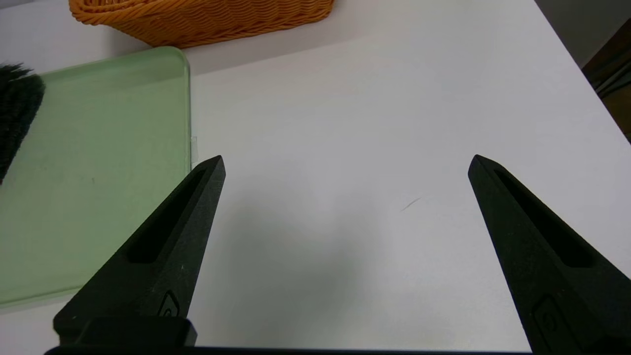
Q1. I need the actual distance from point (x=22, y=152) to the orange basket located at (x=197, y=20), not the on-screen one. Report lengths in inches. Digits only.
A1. 9.6

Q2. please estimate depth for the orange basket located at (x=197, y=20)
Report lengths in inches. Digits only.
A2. 13.3

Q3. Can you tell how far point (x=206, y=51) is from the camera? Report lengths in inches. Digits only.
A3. 15.1

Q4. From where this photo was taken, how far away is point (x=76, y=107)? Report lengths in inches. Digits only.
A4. 14.5

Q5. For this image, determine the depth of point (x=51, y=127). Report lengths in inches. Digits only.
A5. 14.2

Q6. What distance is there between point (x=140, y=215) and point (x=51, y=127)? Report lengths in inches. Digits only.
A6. 6.8

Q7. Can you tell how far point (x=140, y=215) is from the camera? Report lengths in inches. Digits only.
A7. 12.0

